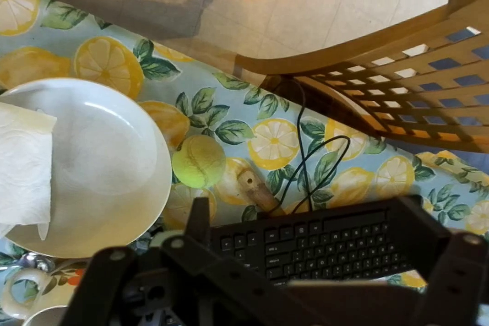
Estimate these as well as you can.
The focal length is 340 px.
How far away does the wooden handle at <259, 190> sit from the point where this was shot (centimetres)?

48.5

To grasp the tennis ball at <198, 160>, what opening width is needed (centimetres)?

7.2

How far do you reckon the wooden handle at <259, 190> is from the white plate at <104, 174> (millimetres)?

211

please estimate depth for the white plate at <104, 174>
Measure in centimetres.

42.0

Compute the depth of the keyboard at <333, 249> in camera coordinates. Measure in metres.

0.518

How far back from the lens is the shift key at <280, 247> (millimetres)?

488

